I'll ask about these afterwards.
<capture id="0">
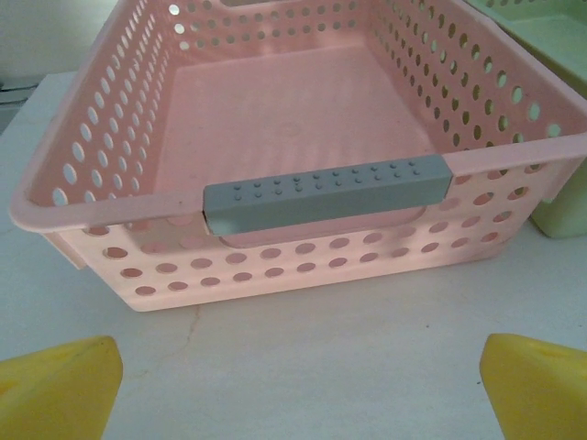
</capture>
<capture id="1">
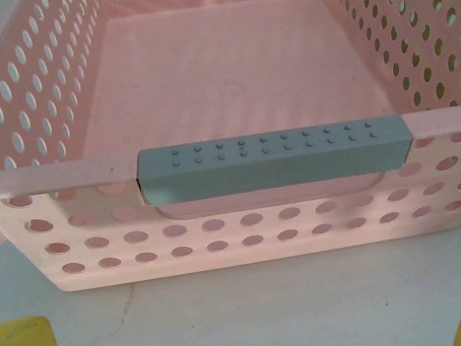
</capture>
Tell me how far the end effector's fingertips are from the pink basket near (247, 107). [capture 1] approximately 7.3 inches
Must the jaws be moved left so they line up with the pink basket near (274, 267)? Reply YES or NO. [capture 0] YES
